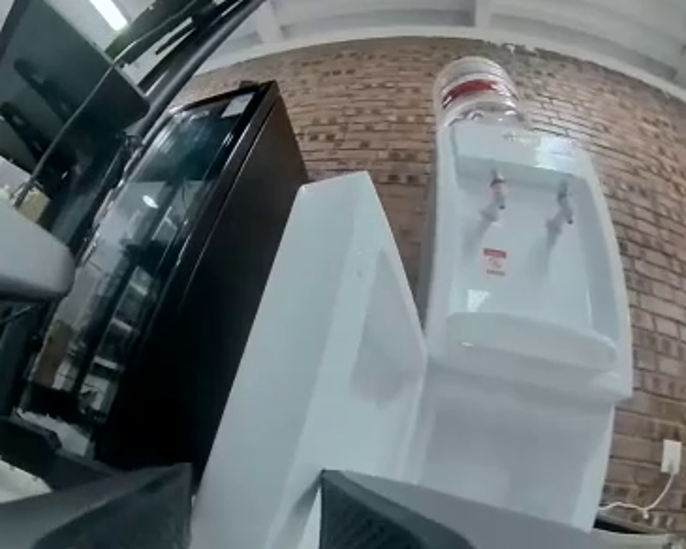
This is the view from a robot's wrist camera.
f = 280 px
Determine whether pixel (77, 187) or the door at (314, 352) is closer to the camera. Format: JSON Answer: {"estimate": "door at (314, 352)"}
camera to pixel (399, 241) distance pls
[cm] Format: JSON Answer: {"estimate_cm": 89.6}
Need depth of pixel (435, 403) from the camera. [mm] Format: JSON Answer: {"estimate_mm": 307}
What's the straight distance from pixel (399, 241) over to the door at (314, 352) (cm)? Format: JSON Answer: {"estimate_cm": 82.4}
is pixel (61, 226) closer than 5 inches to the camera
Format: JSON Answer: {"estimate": false}
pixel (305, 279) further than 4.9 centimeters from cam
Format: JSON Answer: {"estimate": true}
